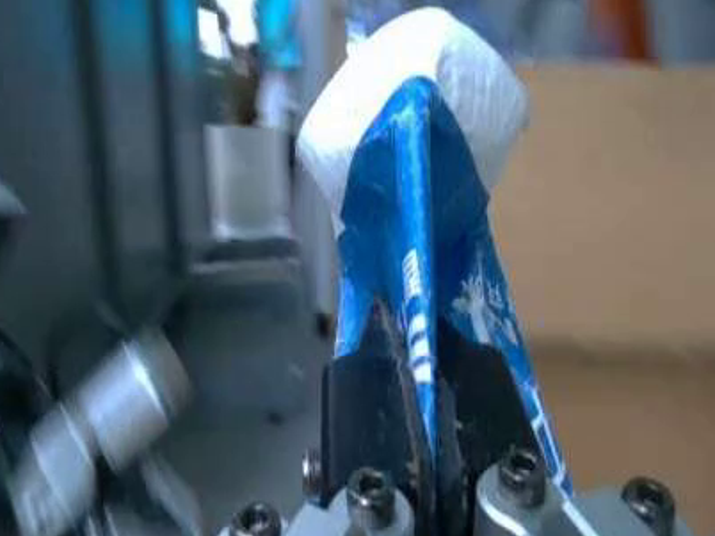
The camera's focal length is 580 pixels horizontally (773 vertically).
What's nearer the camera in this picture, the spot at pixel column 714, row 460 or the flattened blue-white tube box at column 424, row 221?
the flattened blue-white tube box at column 424, row 221
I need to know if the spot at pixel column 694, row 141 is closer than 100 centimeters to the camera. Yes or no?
yes
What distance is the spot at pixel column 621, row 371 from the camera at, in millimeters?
514 millimeters
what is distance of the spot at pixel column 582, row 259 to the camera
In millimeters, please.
483 millimeters
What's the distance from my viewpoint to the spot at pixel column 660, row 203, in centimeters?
48.4 centimeters
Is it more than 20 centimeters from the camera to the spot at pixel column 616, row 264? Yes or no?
yes
